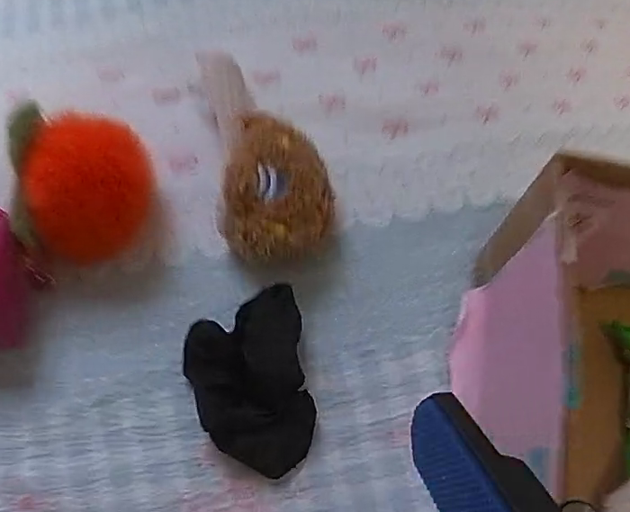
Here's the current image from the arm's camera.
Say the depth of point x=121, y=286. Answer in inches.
10.1
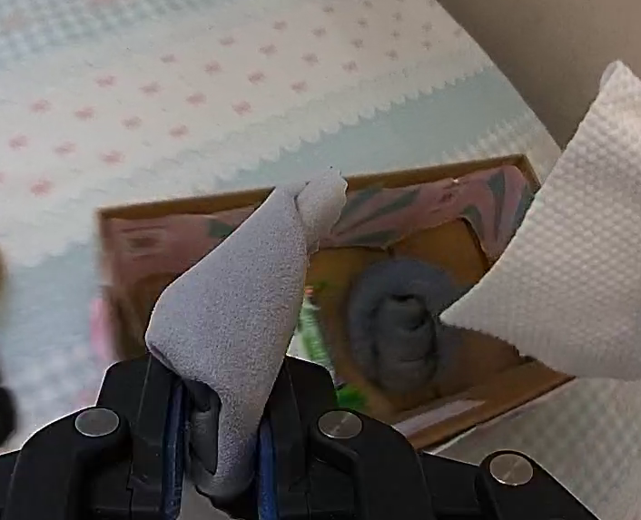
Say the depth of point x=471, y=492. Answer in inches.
3.0
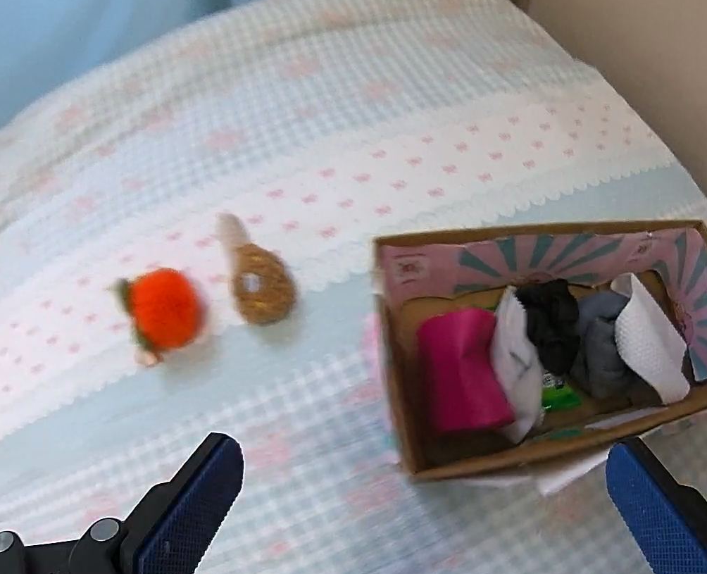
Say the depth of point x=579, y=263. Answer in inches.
13.8
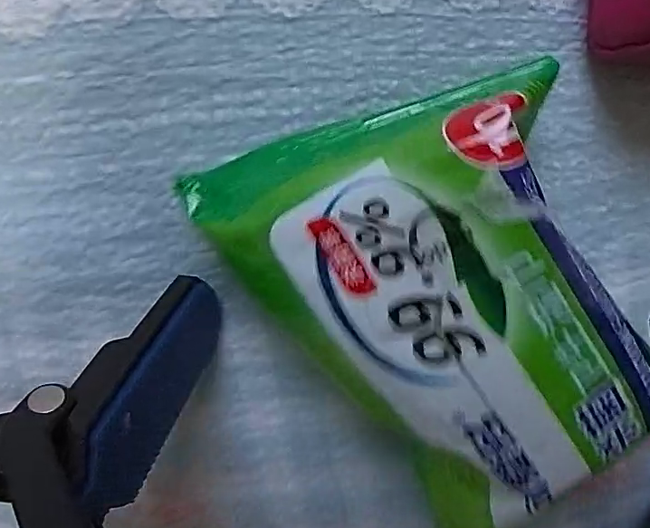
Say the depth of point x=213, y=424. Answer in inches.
4.4
